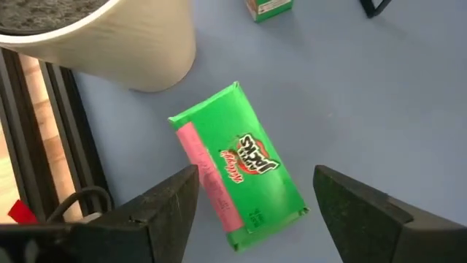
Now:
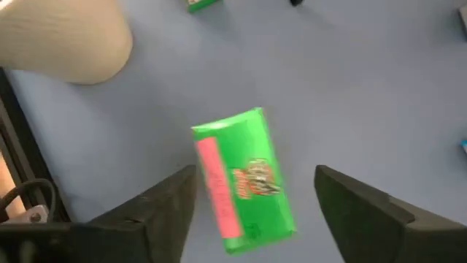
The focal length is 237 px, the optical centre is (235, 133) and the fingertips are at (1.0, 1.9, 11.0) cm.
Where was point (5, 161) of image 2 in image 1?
[68, 164]
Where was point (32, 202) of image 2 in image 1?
[89, 210]
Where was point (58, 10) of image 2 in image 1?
[145, 16]
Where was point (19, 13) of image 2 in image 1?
[114, 18]
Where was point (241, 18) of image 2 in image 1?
[310, 28]
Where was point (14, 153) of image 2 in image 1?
[77, 158]
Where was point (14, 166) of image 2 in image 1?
[76, 172]
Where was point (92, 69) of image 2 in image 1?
[154, 77]
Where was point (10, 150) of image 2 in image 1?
[73, 155]
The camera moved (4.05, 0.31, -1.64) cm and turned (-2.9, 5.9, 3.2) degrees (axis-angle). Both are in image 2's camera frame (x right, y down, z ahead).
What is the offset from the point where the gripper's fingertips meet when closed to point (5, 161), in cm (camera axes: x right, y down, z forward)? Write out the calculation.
Same point in image 1: (68, 164)
Lens distortion: small
Without the rotation = (68, 164) rotated by (2.9, -5.9, -3.2) degrees = (32, 165)
Shift in x = 32 - 5 = 27 px
Pixels from centre = 32 - 235 = -203 px
Depth = (focal length * move right - pixels from centre * move ahead) / shift = (237 * 4.05 - (-203) * (-1.64)) / 27 = (959.85 - 332.92) / 27 = 626.93 / 27 = 23.2 cm
Right of the camera ≈ -22.8 cm
Down from the camera ≈ 2.7 cm
From the fingertips = (right, down, depth) - fingertips = (-22.8, 2.7, 23.2) - (1.0, 1.9, 11.0) = (-23.8, 0.8, 12.2) cm
Between the fingers? no
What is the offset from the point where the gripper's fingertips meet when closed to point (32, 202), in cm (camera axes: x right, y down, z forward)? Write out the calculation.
Same point in image 1: (89, 210)
Lens distortion: small
Without the rotation = (89, 210) rotated by (2.9, -5.9, -3.2) degrees = (60, 211)
Shift in x = 60 - 32 = 28 px
Pixels from centre = 60 - 235 = -175 px
Depth = (focal length * move right - pixels from centre * move ahead) / shift = (237 * 4.05 - (-175) * (-1.64)) / 28 = (959.85 - 287) / 28 = 672.85 / 28 = 24.0 cm
Right of the camera ≈ -20.9 cm
Down from the camera ≈ 7.1 cm
From the fingertips = (right, down, depth) - fingertips = (-20.9, 7.1, 24.0) - (1.0, 1.9, 11.0) = (-21.9, 5.2, 13.0) cm
Between the fingers? no
